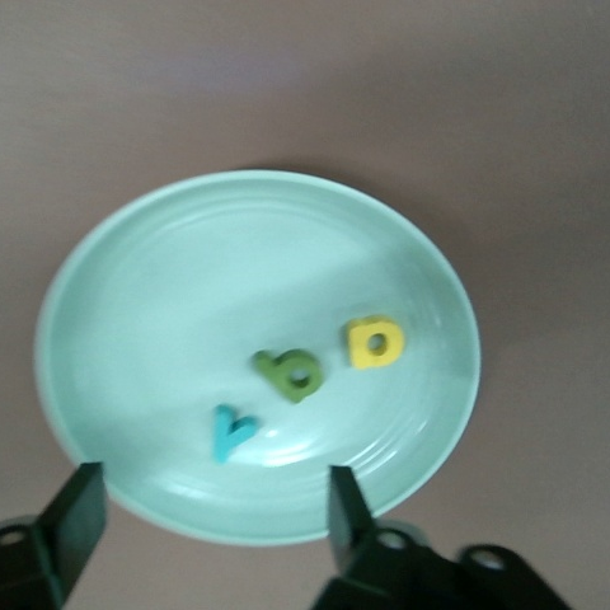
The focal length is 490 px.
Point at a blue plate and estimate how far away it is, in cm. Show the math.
Pixel: (221, 267)
Edges: (36, 357), (479, 357)
Size in the image = 479 - 36 = 443 px
Real size: about 19.6 cm
Distance from the camera = focal length * real size / size in the image = 490 * 19.6 / 443 = 21.7 cm
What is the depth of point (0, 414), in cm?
27.0
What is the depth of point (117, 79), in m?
0.195
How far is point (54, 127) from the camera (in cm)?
20.4
